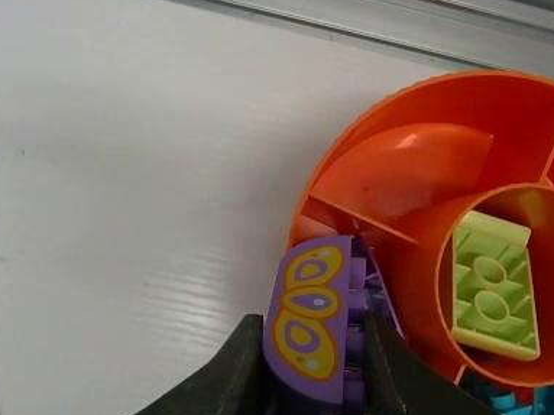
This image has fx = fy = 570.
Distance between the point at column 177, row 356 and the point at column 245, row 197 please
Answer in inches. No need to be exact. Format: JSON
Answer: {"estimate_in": 3}
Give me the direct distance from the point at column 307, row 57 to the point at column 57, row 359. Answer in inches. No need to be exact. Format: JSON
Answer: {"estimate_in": 7}
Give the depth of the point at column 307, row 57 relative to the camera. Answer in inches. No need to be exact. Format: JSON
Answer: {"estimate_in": 11}
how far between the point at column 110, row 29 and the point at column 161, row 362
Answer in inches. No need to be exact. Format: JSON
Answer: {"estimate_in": 6}
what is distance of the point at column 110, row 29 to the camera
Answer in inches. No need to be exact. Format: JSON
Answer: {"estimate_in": 11}
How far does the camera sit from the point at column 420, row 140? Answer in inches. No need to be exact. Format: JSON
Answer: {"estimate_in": 10}
